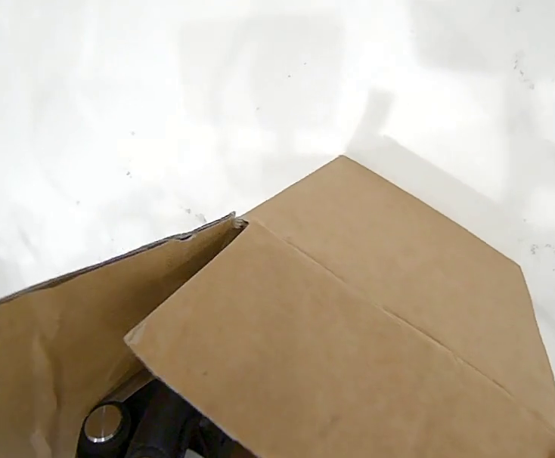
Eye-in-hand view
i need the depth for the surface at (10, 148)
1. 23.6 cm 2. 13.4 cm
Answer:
1
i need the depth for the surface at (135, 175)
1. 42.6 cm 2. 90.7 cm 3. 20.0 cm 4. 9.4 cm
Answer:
3
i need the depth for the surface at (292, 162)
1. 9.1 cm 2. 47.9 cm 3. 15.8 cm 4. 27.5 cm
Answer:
3
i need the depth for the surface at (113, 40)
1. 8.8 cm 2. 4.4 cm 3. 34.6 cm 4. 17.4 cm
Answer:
4
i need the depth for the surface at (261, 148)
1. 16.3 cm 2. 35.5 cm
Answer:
1
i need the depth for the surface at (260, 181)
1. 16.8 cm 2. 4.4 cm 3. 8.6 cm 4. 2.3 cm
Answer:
1
